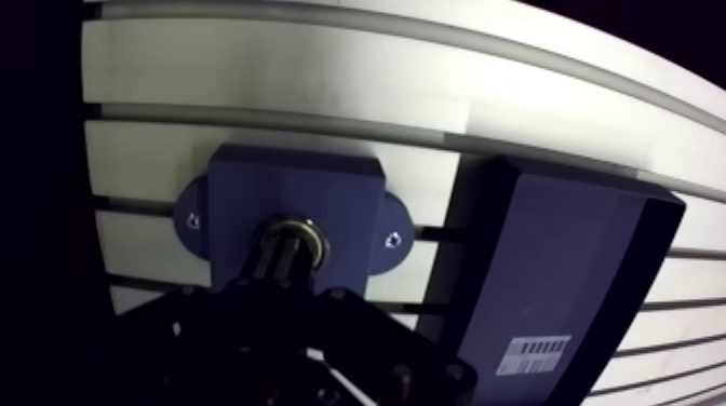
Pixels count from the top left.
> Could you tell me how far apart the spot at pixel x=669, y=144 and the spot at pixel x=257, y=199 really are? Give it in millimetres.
about 240 mm
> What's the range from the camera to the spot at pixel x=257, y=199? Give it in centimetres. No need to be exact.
about 17 cm
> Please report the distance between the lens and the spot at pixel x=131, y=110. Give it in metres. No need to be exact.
about 0.18 m
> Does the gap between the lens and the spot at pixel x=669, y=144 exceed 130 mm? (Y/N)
Y
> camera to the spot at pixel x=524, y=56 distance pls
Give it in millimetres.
about 183 mm
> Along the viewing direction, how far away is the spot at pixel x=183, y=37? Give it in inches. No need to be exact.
about 6 in
